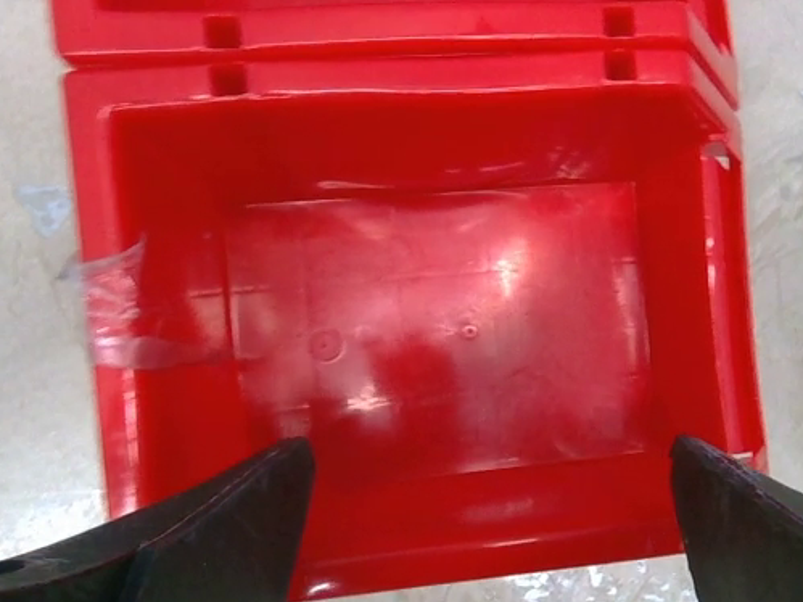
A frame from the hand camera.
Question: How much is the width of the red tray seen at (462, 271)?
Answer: Approximately 172 millimetres.

